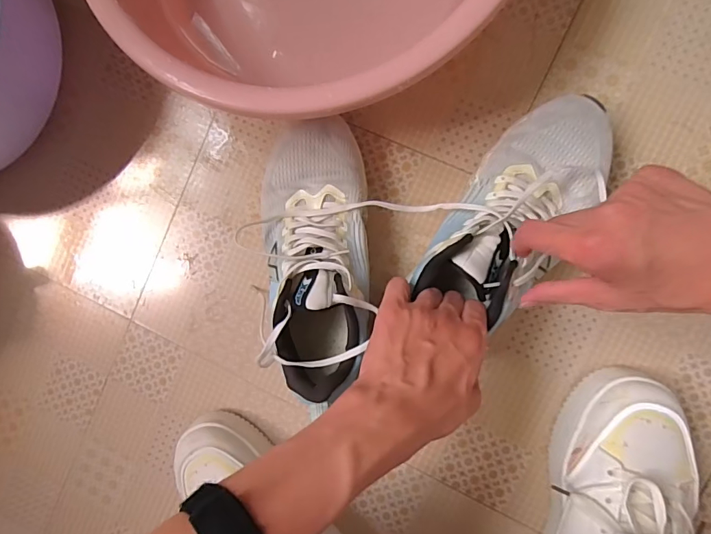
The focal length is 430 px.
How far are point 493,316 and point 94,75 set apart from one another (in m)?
0.486

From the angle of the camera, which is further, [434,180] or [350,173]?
[434,180]

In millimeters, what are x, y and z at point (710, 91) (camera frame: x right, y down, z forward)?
(321, -160, 423)

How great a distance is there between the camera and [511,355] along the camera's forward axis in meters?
0.448

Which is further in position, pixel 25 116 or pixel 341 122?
pixel 25 116

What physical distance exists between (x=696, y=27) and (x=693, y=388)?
33.3cm

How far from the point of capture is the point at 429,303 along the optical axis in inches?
13.69

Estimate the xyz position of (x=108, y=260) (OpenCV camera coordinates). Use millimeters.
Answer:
(-283, -7, 469)

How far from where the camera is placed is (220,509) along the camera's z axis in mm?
206

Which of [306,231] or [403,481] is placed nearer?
[306,231]

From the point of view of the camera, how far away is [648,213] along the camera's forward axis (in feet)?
0.880

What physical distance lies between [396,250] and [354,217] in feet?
0.240

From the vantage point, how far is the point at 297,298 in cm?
36.3

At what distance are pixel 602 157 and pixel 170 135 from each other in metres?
0.423

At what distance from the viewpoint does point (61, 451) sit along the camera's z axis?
1.577 feet

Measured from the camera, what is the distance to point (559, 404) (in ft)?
1.458

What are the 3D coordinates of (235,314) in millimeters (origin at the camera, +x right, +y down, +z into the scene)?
(-133, 52, 465)

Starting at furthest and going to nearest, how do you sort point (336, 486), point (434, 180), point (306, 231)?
1. point (434, 180)
2. point (306, 231)
3. point (336, 486)

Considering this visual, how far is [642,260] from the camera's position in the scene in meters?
0.265

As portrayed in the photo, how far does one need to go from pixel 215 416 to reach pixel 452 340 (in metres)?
0.271

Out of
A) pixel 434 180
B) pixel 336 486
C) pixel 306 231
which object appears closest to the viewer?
pixel 336 486

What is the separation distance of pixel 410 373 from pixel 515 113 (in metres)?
0.287

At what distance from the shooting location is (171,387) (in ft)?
1.553
